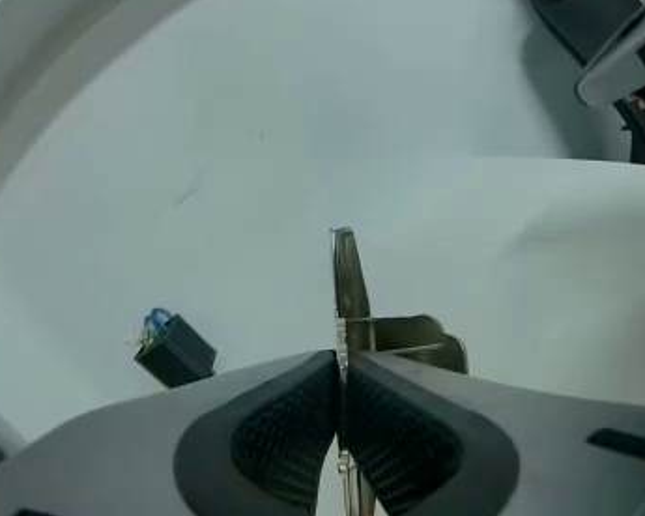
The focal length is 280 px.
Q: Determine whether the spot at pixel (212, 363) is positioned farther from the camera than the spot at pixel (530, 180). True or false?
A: true
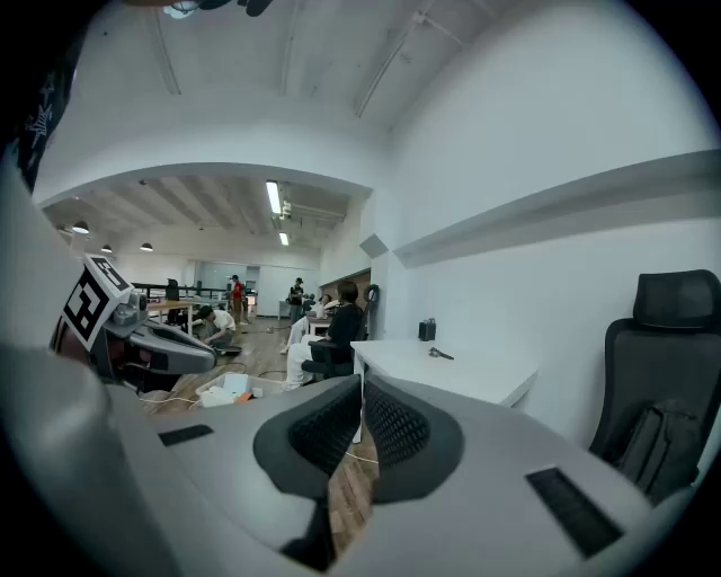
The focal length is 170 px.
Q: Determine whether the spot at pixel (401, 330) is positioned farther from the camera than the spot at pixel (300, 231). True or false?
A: false
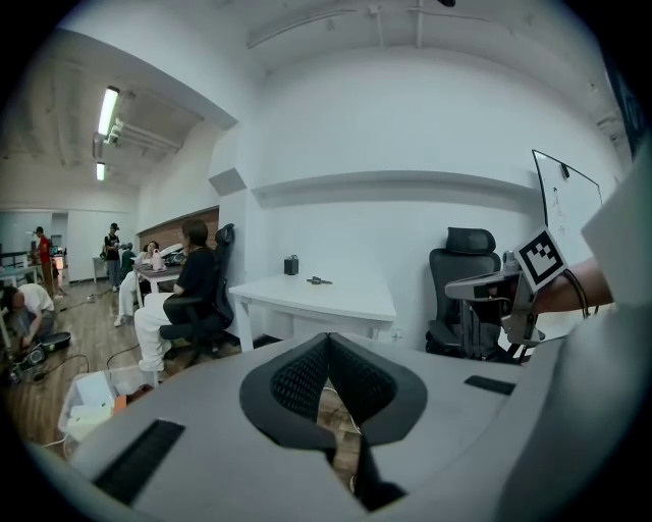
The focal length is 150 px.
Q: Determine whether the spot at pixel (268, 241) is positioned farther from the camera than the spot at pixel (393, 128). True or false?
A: true
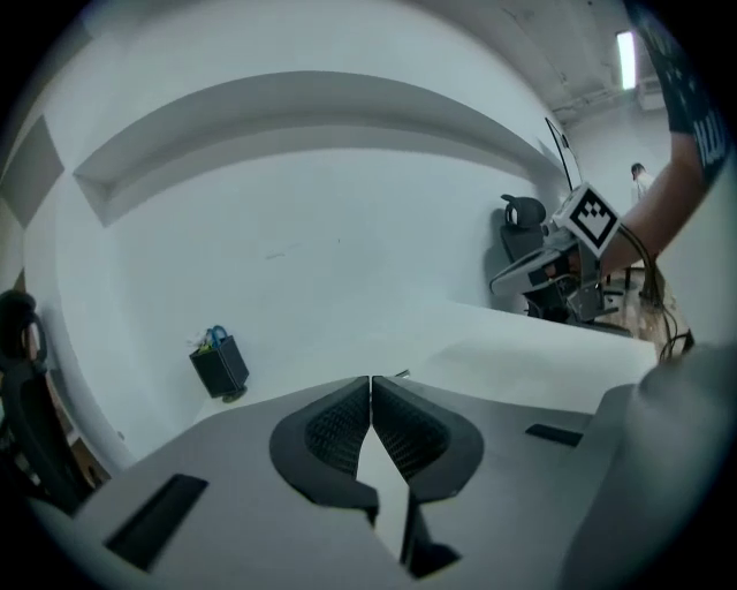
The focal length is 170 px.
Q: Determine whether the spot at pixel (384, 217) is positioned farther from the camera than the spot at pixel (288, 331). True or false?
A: true
